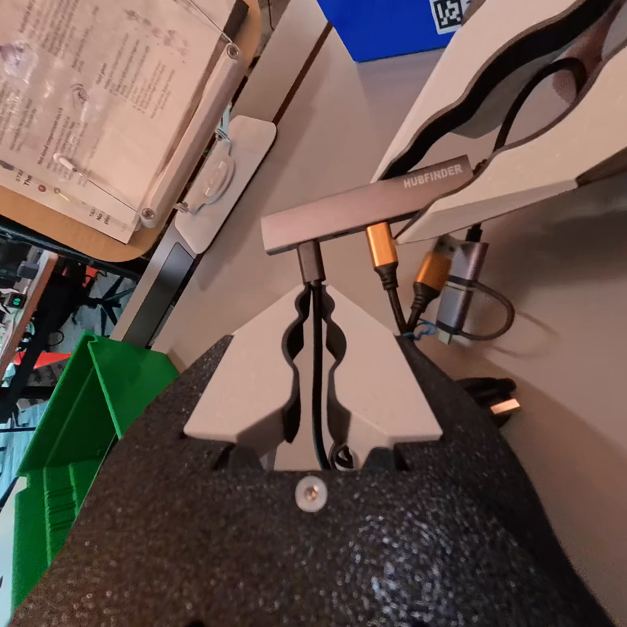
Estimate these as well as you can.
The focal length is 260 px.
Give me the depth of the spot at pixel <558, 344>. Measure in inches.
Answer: It's 5.9 inches away.
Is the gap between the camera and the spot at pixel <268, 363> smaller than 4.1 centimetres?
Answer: no
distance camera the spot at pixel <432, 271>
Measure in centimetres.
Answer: Estimated at 13.2 centimetres.
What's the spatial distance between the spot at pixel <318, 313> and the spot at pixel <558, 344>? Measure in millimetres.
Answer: 139 millimetres or so.
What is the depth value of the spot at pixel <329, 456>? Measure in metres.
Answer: That's 0.210 metres.
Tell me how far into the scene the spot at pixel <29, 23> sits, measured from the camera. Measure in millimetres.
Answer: 236 millimetres or so.
